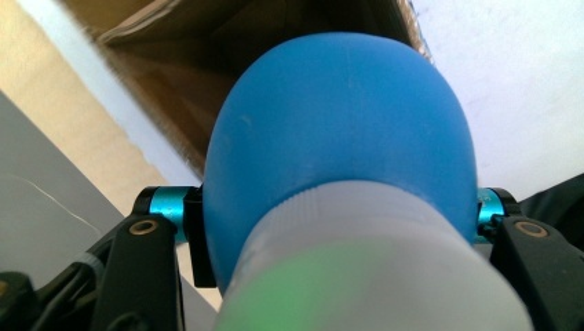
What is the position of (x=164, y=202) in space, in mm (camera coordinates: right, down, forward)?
(-43, 12, 101)

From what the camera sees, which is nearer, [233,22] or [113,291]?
[113,291]

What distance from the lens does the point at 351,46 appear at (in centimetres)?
8.9

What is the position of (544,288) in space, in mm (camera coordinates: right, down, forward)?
(54, 27, 64)

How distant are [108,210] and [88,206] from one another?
0.086 feet

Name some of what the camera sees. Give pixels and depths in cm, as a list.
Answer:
- box (207, 62): 20.1 cm
- blue bottle (345, 151): 8.1 cm

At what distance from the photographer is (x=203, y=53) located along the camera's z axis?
0.205 m

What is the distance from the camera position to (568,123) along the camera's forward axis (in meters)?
0.277

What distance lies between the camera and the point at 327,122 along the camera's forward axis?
0.272 feet

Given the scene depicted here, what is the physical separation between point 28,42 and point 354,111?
31.8 centimetres

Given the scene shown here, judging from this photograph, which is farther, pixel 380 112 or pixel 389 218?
pixel 380 112

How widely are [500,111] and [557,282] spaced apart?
0.846 feet

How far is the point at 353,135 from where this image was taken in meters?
0.082

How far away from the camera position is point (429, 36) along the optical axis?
250 mm

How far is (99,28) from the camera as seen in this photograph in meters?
0.108

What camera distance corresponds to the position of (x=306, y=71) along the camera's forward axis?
0.284 feet

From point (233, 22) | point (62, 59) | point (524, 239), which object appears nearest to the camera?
point (524, 239)

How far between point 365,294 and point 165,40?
6.09 inches
